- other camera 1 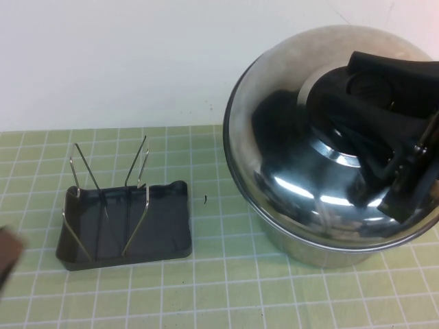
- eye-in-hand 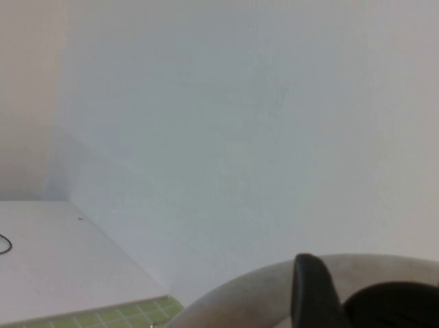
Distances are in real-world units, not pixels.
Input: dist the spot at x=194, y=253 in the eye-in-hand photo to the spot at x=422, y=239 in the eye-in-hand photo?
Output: 38.0 centimetres.
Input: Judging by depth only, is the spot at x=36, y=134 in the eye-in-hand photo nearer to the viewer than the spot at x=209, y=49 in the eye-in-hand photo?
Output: Nope.
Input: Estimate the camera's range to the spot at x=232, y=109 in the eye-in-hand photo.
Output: 62.8 centimetres.
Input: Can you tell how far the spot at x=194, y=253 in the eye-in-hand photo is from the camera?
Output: 71.8 centimetres.
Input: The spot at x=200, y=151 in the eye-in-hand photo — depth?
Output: 68.7 centimetres.
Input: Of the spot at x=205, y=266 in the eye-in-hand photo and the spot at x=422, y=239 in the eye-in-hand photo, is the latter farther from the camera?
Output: Nope.
